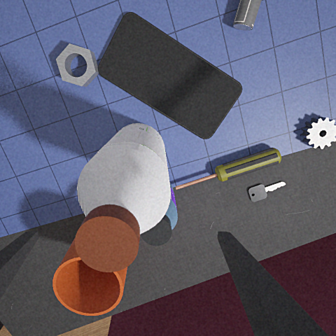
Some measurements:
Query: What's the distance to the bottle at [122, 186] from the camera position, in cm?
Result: 14.3 cm
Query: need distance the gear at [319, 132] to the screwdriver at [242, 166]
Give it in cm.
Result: 10.3 cm
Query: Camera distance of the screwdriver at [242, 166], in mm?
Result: 308 mm
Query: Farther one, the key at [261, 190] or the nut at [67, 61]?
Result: the key
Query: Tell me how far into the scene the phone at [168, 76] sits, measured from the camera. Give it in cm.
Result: 28.8 cm
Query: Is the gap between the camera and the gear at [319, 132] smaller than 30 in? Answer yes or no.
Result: yes
